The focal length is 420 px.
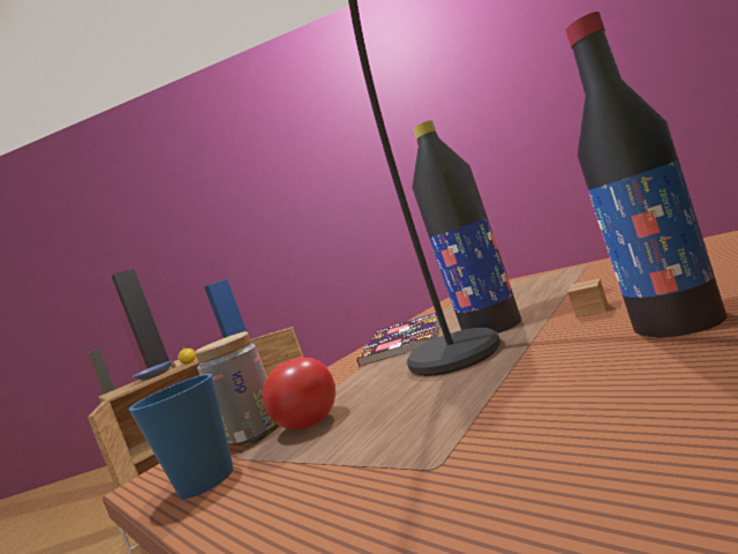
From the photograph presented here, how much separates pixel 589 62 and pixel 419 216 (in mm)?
2573

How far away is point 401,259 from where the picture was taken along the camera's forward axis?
2986 mm

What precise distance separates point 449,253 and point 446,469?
337 mm

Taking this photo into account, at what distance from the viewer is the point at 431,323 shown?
73.1cm

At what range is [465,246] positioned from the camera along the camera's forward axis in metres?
0.58

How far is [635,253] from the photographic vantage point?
0.39m

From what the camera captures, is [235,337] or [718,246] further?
[718,246]

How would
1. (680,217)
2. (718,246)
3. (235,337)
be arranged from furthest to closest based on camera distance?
(718,246) > (235,337) > (680,217)

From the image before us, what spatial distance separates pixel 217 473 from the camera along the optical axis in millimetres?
416

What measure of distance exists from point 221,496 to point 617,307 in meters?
0.49

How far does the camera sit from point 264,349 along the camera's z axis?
1.72 m

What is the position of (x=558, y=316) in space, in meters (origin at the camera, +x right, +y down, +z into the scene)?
(0.253, 0.053, 0.566)

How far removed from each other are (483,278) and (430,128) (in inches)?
8.78

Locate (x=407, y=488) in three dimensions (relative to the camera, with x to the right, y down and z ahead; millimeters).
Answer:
(27, 148, 297)

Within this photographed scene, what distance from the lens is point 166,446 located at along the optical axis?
39.8 cm

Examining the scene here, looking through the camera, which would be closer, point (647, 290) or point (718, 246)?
point (647, 290)

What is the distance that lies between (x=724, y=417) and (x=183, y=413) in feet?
1.37

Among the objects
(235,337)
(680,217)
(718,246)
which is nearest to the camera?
(680,217)

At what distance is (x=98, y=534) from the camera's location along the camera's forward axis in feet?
7.03

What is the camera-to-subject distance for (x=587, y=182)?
0.41 meters

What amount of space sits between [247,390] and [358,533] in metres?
0.27

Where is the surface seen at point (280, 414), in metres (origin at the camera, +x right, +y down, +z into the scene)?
(-0.094, 0.147, 0.454)

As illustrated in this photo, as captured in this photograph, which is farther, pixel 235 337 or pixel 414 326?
pixel 414 326
